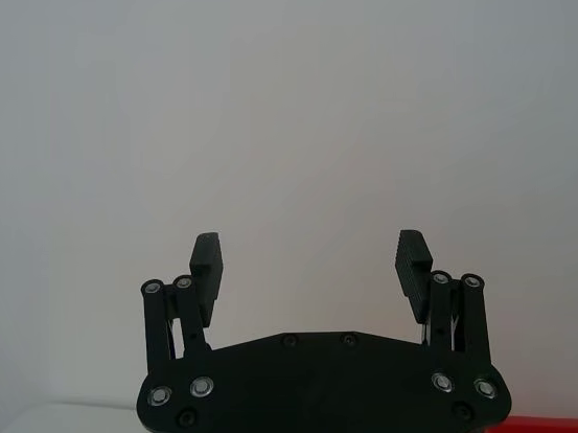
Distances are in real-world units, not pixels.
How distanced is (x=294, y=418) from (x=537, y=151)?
0.45 meters

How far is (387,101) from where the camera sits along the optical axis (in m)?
0.44

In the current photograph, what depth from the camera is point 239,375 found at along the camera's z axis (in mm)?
111

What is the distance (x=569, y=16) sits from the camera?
410mm

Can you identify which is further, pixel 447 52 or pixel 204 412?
pixel 447 52

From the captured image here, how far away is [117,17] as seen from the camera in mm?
431

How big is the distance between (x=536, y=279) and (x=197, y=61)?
1.495ft

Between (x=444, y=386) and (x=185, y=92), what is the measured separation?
41.0cm

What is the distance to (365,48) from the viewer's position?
16.73 inches

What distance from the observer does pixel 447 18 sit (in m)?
0.41

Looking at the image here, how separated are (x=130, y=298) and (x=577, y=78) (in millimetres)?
555

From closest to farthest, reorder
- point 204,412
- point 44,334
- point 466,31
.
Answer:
point 204,412
point 466,31
point 44,334

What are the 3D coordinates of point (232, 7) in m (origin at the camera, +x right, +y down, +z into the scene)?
(-0.058, -0.217, 0.423)

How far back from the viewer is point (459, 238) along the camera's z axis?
464 millimetres

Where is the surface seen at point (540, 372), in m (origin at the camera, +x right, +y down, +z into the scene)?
(0.303, 0.188, 0.487)

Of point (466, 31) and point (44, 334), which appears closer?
point (466, 31)

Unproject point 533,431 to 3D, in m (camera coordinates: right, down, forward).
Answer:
(0.288, 0.253, 0.477)

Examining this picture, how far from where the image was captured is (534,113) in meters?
0.43

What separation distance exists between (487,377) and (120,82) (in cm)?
45.1

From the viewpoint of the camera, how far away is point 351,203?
1.506 feet

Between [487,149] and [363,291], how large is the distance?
0.21 metres

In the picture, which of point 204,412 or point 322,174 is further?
point 322,174

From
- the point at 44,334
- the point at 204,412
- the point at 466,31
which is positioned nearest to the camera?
the point at 204,412
